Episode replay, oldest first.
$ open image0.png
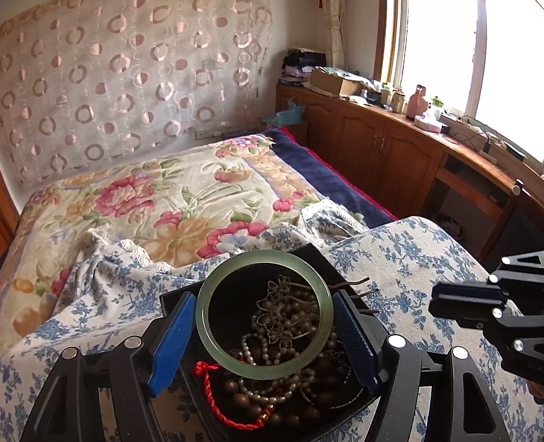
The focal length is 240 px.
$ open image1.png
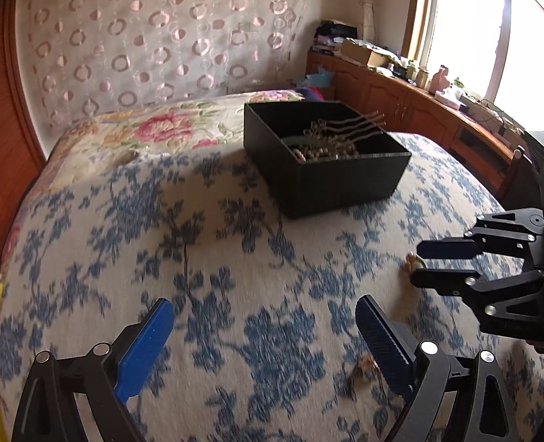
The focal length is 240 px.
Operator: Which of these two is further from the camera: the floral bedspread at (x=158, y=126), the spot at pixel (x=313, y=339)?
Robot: The floral bedspread at (x=158, y=126)
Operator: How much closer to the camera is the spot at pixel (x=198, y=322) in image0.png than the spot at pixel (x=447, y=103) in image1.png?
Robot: 0.853 m
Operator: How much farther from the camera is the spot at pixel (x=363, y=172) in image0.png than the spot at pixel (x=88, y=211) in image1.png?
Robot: 1.260 m
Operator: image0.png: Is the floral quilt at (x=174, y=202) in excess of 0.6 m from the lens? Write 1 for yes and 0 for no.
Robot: 1
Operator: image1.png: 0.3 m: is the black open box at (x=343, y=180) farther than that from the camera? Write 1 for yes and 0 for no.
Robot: 0
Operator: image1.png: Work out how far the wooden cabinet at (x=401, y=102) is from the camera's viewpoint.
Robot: About 1.191 m
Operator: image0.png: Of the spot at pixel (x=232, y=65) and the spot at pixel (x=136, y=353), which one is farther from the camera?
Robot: The spot at pixel (x=232, y=65)
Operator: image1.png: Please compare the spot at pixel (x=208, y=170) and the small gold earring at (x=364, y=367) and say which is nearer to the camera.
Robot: The small gold earring at (x=364, y=367)
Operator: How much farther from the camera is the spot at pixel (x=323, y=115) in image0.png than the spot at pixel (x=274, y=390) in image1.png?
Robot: 1.459 m
